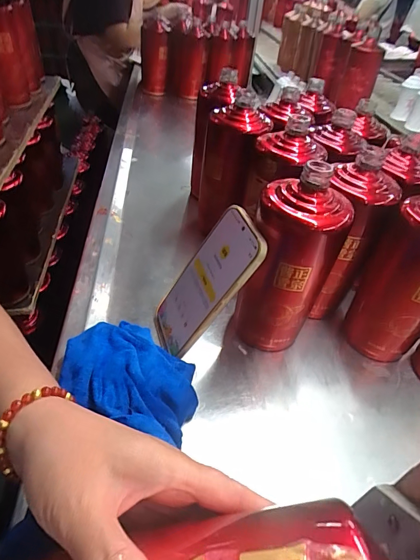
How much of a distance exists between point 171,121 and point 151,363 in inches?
32.95

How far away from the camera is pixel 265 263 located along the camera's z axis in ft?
1.13

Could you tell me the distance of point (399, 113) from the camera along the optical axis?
2.993 feet

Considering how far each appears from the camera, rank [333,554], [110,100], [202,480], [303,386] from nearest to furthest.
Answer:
[333,554]
[202,480]
[303,386]
[110,100]

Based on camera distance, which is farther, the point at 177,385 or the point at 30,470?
the point at 177,385

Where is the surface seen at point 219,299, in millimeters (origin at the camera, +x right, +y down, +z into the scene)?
(9, 17, 335)

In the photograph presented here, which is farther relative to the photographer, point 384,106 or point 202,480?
point 384,106

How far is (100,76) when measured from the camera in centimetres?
129.9

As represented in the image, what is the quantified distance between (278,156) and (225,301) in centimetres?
17.4

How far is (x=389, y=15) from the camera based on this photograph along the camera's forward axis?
4.925 ft

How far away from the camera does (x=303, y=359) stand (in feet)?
1.34

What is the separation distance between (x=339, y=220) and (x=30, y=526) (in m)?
0.31

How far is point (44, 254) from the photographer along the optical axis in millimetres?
727

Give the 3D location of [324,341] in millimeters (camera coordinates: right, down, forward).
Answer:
(134, 72, 431)

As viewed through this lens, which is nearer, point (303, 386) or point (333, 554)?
point (333, 554)

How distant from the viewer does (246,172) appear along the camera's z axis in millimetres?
454

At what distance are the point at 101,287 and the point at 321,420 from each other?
28.5cm

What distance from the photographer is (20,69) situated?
0.65m

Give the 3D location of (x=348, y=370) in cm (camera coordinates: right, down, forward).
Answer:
(15.2, 9.9, 40.5)

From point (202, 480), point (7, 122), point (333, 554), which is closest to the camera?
point (333, 554)

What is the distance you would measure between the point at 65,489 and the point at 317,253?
0.24 meters

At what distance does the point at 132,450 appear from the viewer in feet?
0.64

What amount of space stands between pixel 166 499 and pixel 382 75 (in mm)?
1185
